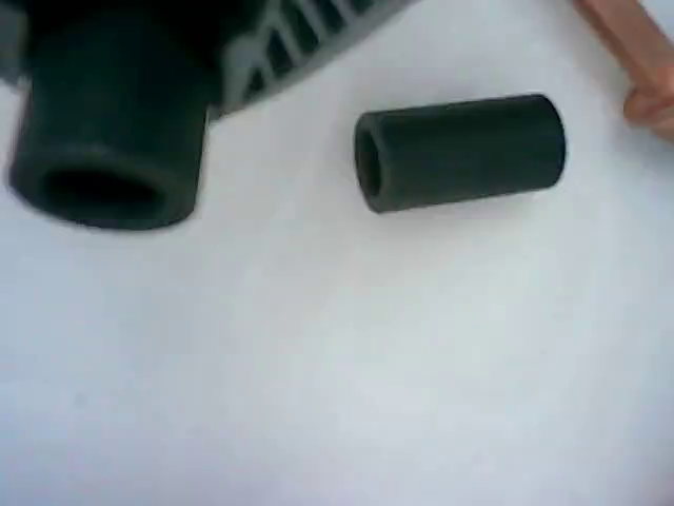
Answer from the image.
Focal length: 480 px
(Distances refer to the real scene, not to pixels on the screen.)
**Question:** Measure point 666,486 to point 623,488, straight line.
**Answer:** 1.4 cm.

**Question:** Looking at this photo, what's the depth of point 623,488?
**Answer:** 16.7 cm.

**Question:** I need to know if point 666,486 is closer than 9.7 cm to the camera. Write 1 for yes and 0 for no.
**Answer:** 0

